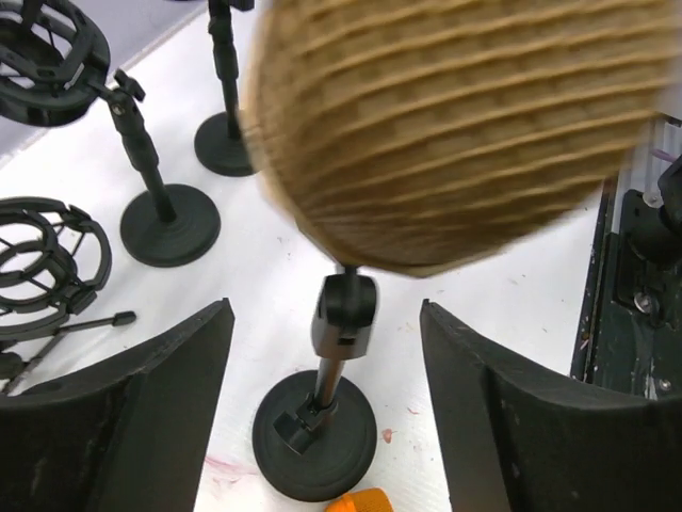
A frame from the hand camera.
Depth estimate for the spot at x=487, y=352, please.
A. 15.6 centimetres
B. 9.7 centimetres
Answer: B
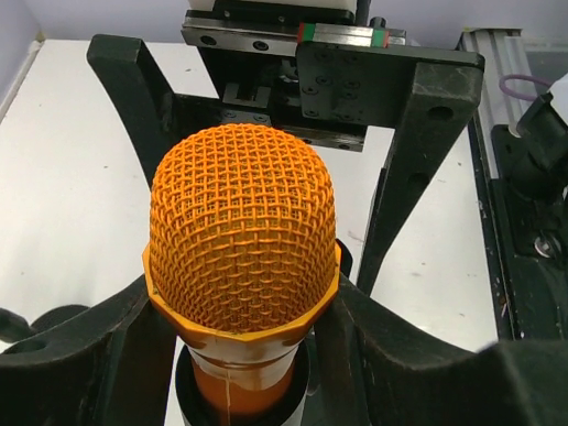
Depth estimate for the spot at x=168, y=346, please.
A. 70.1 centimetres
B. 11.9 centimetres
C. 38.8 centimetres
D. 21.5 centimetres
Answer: B
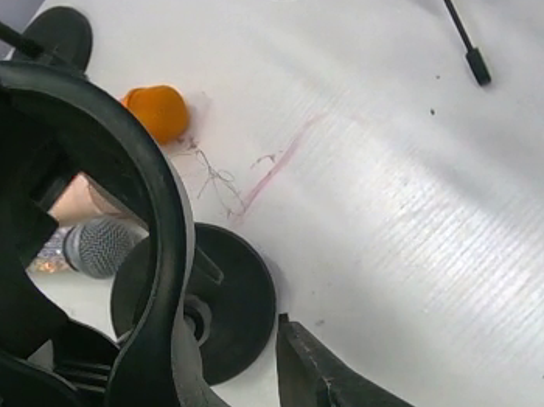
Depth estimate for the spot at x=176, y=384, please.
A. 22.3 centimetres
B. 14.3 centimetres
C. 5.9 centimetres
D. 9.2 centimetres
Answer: D
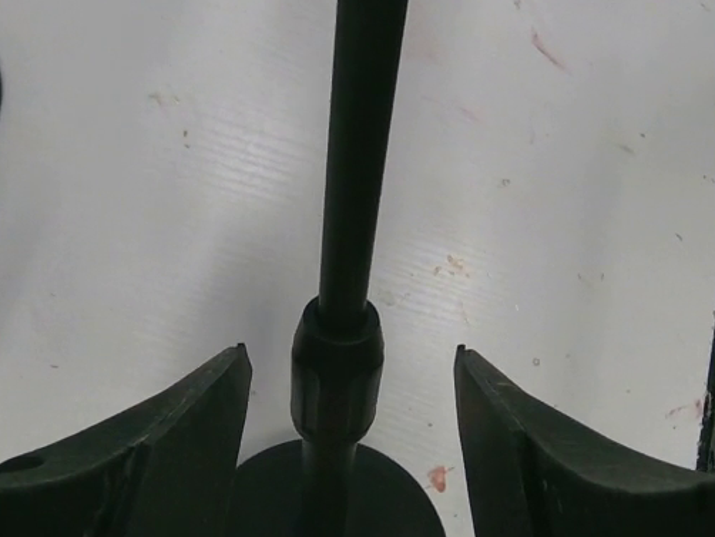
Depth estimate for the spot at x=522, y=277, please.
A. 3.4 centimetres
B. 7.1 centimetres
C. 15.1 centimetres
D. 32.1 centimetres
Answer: D
